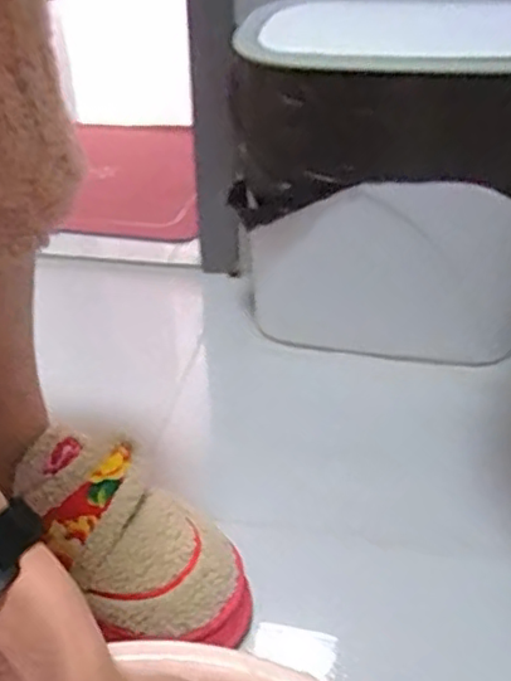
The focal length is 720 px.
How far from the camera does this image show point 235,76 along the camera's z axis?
2.295ft

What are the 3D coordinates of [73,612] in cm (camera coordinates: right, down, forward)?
(-7.7, 11.5, 28.9)

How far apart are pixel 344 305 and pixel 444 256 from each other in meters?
0.107

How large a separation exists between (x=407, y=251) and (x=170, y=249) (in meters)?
0.336

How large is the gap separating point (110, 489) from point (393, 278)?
14.28 inches

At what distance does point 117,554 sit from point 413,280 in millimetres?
394

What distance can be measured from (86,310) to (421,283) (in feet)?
1.230

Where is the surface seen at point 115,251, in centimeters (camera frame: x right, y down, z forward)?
(-17.5, -10.8, 91.4)

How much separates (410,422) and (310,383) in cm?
11.0

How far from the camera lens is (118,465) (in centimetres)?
49.5

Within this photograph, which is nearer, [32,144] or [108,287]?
[32,144]

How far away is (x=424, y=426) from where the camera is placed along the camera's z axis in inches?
27.40

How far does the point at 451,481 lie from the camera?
63.9 centimetres

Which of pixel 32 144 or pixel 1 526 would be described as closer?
pixel 1 526

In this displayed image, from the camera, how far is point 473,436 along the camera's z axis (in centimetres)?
66.9

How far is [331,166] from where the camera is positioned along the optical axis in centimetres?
64.3

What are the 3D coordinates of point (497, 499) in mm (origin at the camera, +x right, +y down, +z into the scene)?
(202, 134, 606)

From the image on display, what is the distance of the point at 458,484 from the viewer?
632 millimetres

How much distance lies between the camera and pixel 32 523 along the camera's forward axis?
31.0 cm

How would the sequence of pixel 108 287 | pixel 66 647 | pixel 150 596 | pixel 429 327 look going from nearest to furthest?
1. pixel 66 647
2. pixel 150 596
3. pixel 429 327
4. pixel 108 287

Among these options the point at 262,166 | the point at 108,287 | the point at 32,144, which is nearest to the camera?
the point at 32,144

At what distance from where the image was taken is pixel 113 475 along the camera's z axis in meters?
0.484

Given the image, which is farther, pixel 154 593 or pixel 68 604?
pixel 154 593
